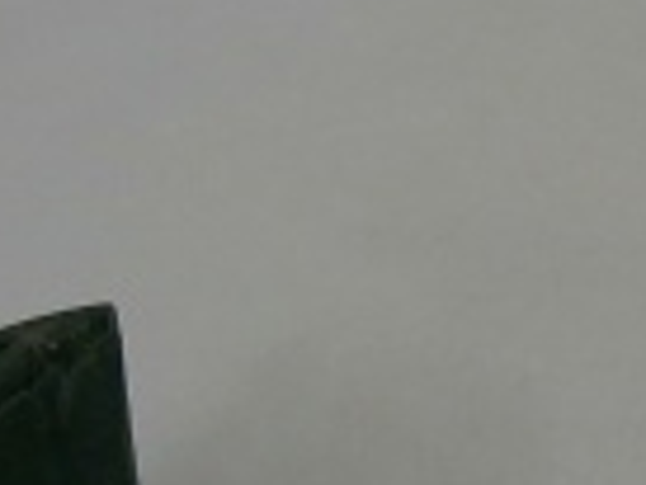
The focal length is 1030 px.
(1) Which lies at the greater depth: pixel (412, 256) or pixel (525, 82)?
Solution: pixel (525, 82)
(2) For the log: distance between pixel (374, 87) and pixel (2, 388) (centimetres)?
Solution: 17.1
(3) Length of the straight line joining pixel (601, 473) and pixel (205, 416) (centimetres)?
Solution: 7.0
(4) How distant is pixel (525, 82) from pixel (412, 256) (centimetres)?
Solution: 6.0
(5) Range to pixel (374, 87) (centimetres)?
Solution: 23.9
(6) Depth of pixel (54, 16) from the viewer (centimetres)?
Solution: 25.8
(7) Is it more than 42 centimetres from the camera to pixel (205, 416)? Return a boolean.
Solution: False
